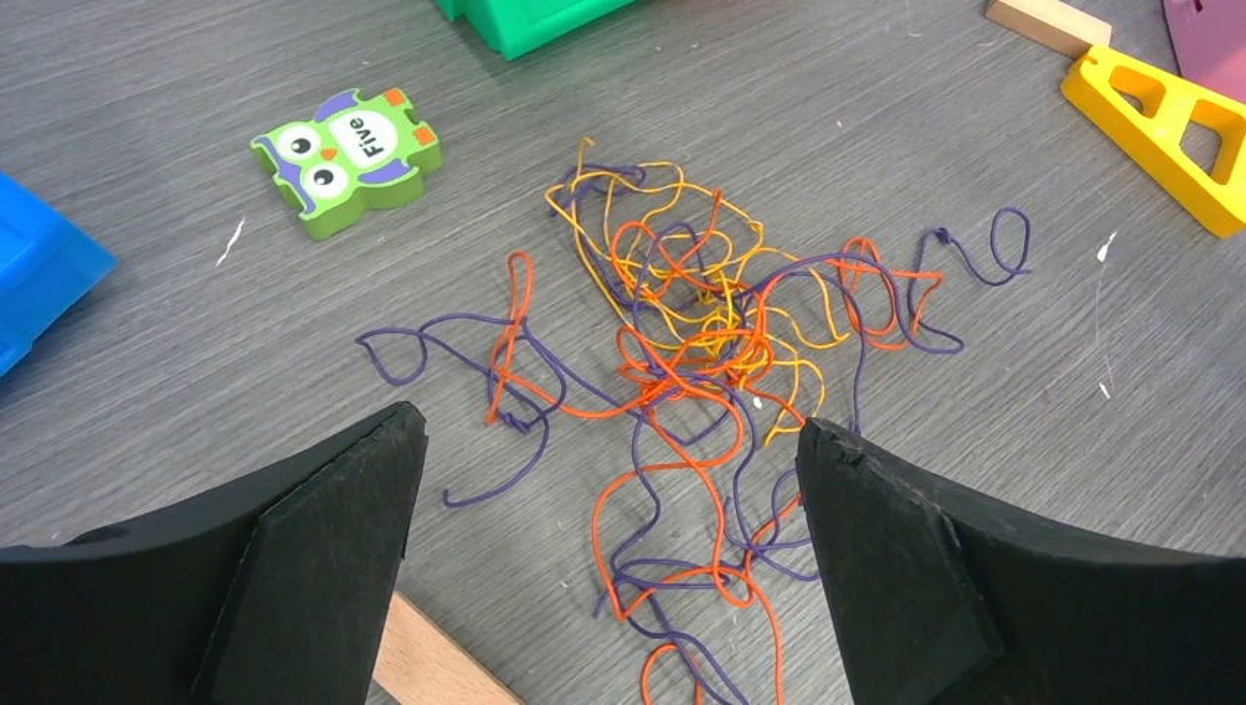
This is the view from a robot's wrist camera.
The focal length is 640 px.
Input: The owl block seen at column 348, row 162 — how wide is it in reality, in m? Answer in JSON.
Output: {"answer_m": 0.068}
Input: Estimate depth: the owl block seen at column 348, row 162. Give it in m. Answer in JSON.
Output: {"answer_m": 0.274}
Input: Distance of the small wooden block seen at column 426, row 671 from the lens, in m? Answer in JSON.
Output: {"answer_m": 0.217}
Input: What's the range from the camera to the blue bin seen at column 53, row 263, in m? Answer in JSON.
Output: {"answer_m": 0.214}
